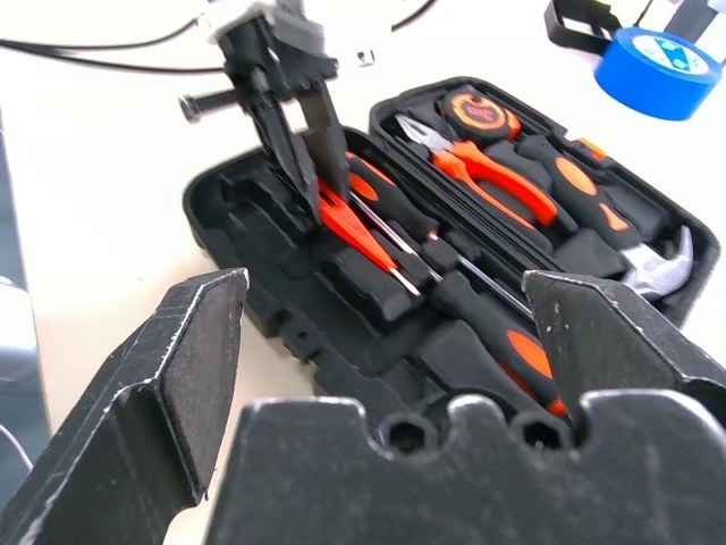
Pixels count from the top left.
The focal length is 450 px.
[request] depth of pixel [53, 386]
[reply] 8.0 inches
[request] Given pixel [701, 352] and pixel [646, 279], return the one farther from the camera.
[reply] pixel [646, 279]
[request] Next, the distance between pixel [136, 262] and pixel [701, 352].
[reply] 10.2 inches
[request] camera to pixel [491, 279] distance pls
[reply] 10.4 inches
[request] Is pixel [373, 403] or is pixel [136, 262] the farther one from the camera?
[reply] pixel [136, 262]
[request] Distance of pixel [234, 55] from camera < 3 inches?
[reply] no
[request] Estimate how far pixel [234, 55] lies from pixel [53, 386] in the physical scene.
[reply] 7.1 inches
